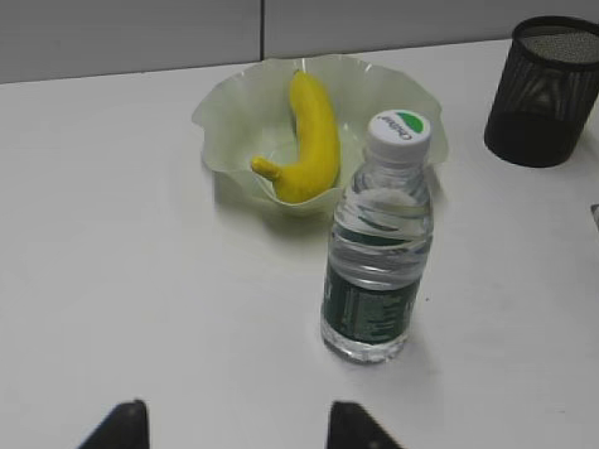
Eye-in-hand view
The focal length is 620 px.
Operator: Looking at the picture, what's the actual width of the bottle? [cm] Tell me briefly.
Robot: Measured across, the bottle comes to 5.7 centimetres.
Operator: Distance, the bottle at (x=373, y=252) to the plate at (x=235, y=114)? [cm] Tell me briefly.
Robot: The bottle and the plate are 27.7 centimetres apart.
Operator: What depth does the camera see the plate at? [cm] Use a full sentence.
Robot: The distance from the camera to the plate is 57.1 centimetres.
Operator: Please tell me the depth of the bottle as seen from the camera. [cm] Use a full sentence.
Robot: The distance between the lens and the bottle is 34.1 centimetres.
